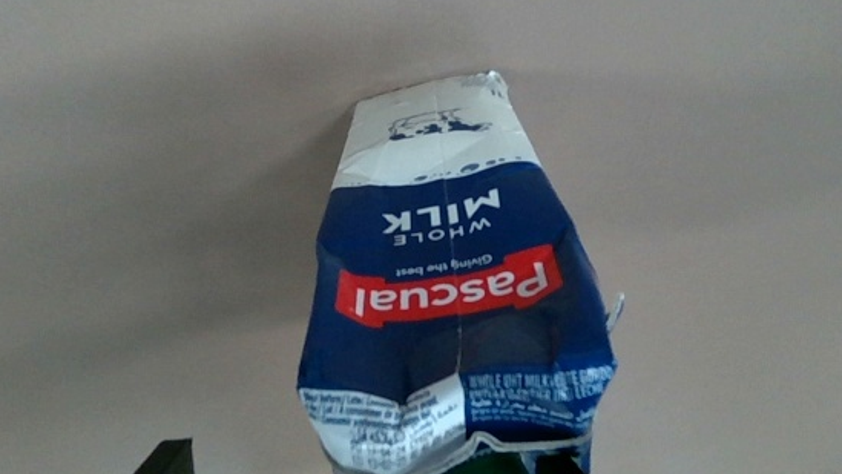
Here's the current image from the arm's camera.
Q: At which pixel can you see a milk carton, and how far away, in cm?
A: 451,353, 11.6 centimeters
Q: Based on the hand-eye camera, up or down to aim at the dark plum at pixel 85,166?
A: Dark plum not found
